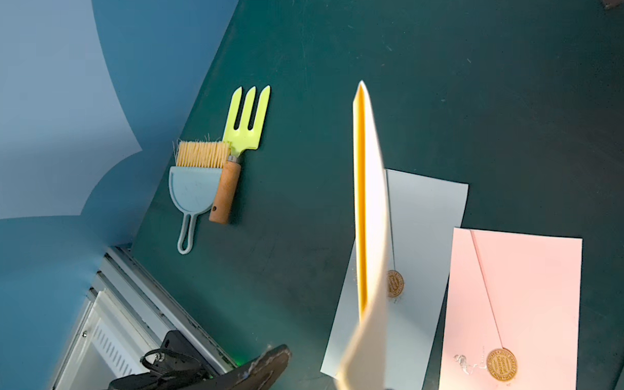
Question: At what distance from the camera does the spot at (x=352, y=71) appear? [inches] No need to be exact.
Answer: Approximately 17 inches

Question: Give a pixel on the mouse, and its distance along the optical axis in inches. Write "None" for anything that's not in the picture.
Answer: None

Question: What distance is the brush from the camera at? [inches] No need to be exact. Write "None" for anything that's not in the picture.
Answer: Approximately 22 inches

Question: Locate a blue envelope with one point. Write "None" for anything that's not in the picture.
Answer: (x=427, y=226)

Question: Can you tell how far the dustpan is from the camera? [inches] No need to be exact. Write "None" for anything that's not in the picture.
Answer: Approximately 22 inches

